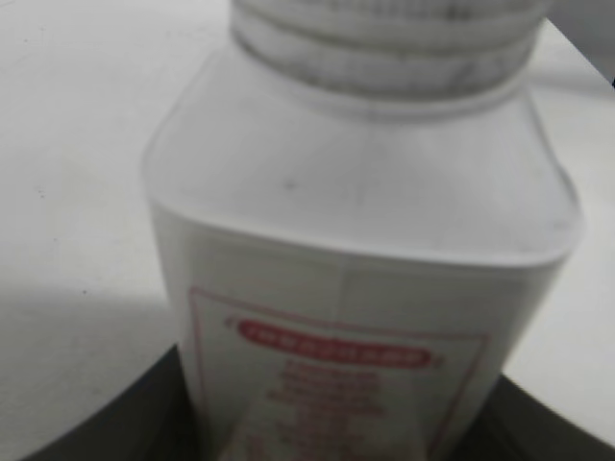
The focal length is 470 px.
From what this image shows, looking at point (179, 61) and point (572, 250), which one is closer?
point (572, 250)

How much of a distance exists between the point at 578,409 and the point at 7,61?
289mm

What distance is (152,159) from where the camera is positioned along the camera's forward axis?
0.20 m

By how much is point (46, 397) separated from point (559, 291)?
6.66 inches

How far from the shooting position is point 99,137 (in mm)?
207

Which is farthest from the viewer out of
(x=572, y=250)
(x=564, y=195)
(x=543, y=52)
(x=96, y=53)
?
(x=543, y=52)

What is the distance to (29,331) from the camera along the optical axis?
0.446 feet

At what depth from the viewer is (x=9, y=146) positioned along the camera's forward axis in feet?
0.64

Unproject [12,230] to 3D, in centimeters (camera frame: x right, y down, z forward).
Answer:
(-10.1, 0.6, 16.2)

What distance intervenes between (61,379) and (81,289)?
30mm

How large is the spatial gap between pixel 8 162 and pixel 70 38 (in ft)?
0.38

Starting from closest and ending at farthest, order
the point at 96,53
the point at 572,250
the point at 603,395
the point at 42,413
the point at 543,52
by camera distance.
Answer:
the point at 42,413 → the point at 603,395 → the point at 572,250 → the point at 96,53 → the point at 543,52

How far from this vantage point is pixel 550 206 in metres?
0.21

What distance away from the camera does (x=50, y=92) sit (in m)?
0.23

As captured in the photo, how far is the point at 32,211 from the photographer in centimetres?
17.0

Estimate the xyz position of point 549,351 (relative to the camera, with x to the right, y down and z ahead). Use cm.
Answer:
(7.8, 4.4, 15.5)

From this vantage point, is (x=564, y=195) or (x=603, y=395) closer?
(x=603, y=395)

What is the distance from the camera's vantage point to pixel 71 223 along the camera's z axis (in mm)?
168

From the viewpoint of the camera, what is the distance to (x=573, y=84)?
1.034ft

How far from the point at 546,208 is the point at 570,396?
9.2 centimetres

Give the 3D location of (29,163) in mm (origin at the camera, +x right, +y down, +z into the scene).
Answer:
(-110, -20, 189)

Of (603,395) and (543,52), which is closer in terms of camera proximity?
(603,395)
